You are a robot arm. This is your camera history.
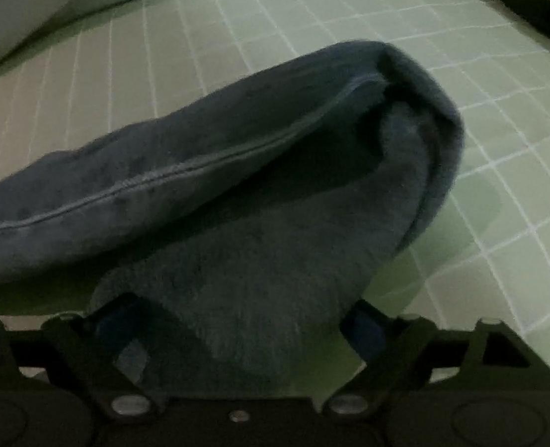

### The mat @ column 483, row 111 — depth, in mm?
Roughly 213 mm

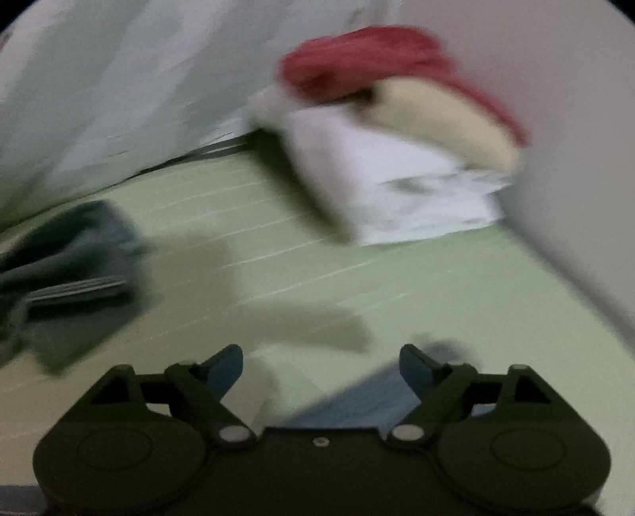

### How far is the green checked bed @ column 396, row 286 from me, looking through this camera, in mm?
Roughly 241 mm

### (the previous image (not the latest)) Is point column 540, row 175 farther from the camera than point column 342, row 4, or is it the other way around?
Point column 342, row 4

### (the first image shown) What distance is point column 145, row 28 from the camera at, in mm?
Roughly 306 mm

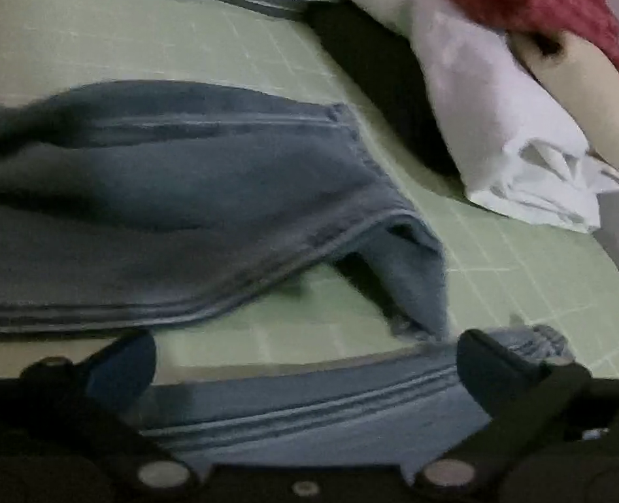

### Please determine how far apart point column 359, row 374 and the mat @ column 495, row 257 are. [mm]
Roughly 175 mm

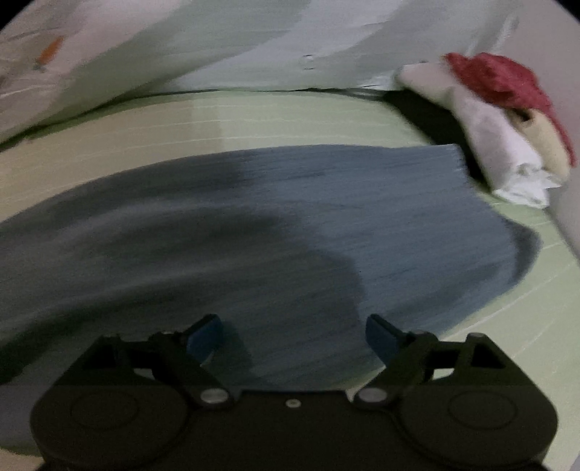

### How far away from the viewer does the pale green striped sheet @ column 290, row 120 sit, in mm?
Roughly 336 mm

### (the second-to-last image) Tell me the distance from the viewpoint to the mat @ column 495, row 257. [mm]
Roughly 333 mm

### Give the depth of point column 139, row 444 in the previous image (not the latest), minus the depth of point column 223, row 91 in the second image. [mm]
-275 mm

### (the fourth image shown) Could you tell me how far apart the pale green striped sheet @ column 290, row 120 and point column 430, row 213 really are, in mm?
Roughly 221 mm

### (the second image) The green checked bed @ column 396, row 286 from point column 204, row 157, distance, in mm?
Roughly 349 mm

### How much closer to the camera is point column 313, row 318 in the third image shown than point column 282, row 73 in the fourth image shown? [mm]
142 mm

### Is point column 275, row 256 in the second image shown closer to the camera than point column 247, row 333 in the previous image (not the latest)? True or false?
False

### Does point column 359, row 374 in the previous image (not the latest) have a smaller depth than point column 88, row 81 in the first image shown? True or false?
True

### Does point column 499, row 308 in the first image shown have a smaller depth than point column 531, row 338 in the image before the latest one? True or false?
True

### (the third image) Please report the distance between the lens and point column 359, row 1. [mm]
Roughly 426 mm

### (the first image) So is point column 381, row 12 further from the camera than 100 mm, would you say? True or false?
True

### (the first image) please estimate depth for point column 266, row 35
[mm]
Roughly 276 mm

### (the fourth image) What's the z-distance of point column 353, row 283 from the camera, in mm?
Roughly 183 mm

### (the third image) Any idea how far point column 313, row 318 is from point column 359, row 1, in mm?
Roughly 342 mm

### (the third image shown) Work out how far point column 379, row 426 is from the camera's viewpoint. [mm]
Roughly 194 mm

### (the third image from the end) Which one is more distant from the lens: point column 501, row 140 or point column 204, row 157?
Point column 204, row 157

